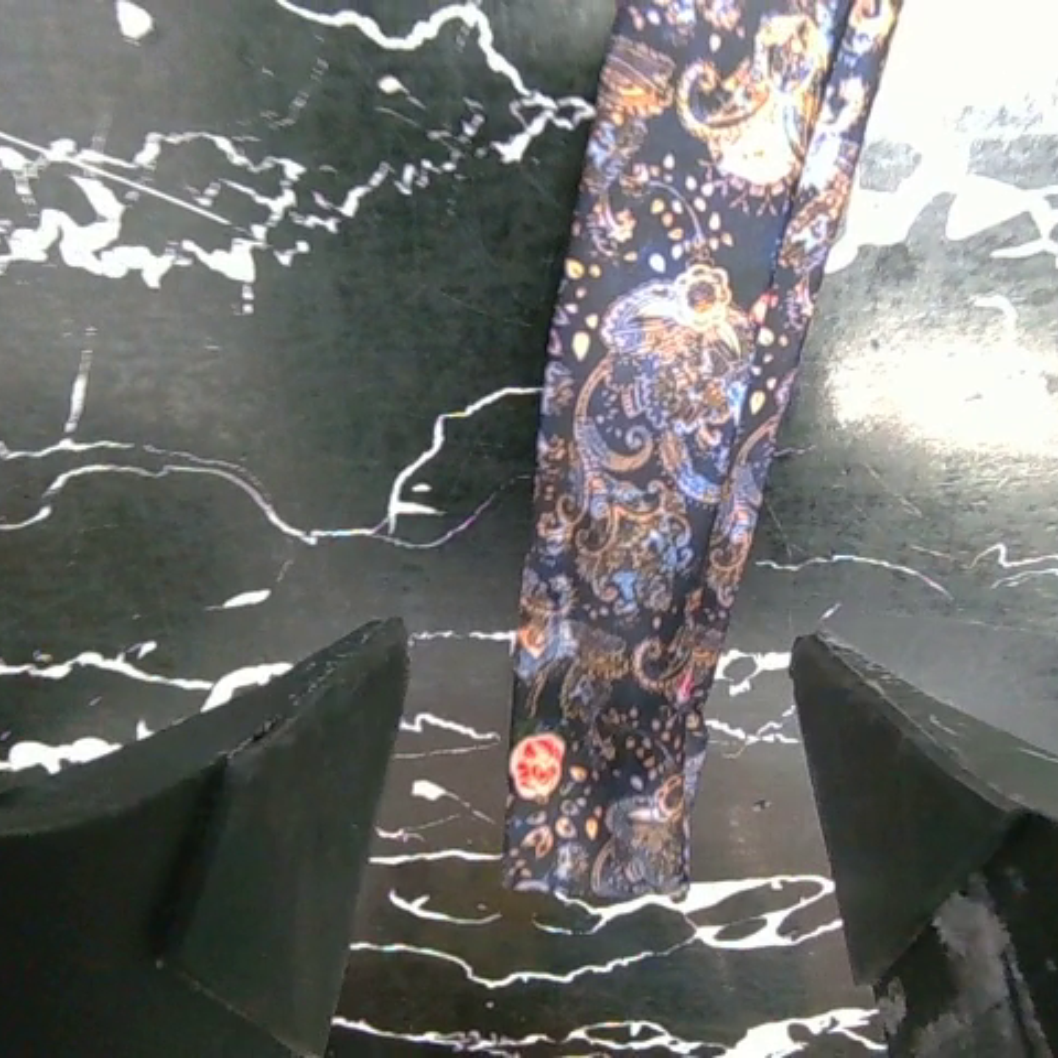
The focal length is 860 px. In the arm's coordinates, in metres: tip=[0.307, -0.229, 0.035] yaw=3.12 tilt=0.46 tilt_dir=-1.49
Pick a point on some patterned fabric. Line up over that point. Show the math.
Patterned fabric: pixel (730, 100)
Going straight down, the gripper lands at: (599, 638)
Gap right in the picture ~ 0.018 m
Gap up in the picture ~ 0.086 m
Picture right, in the arm's axes = (cos(yaw), sin(yaw)) = (cos(3.12), sin(3.12)) = (-1.000, 0.022)
Picture up, in the arm's axes = (-sin(yaw), cos(yaw)) = (-0.022, -1.000)
Move = gap right * picture right + gap up * picture up = 0.018 * (-1.000, 0.022) + 0.086 * (-0.022, -1.000) = (-0.020, -0.086) m
Goal = tip + move = (0.307, -0.229) + (-0.020, -0.086) = (0.287, -0.315) m
Length of the move = sqrt((-0.020)**2 + (-0.086)**2) = 0.088 m
Lined up before the move (within 0.02 m)? 0.088 >= 0.02, so no
